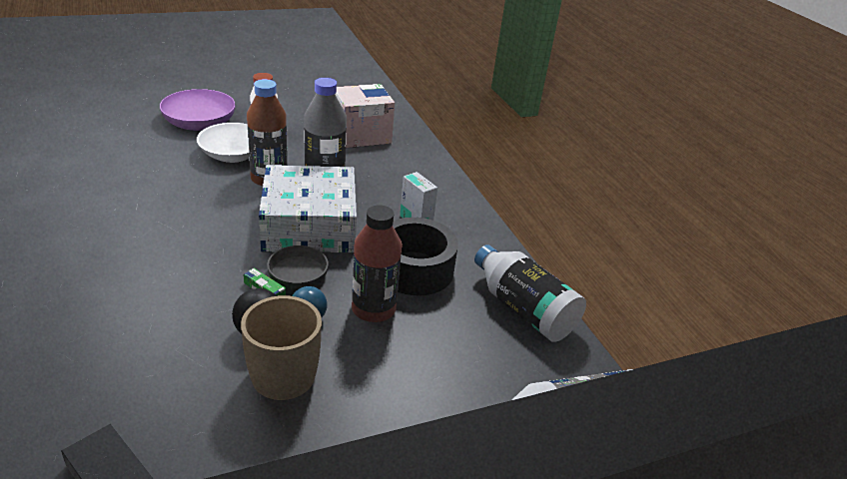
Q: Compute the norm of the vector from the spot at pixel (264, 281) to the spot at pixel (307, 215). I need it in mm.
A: 104
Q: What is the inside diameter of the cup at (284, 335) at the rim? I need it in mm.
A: 71
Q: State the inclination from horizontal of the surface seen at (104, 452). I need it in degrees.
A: 0
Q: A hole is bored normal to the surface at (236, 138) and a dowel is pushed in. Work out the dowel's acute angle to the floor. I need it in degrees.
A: 51
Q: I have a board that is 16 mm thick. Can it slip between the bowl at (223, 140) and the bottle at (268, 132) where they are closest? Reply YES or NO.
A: NO
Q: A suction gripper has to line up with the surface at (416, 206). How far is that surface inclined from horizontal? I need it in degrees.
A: 90
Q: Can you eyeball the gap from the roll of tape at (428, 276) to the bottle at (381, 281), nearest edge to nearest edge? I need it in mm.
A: 13
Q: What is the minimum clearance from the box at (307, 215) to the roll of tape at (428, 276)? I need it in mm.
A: 33
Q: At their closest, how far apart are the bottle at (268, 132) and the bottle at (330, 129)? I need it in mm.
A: 29
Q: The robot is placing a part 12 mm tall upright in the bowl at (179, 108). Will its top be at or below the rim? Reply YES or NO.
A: YES
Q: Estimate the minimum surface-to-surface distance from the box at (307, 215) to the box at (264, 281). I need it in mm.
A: 52
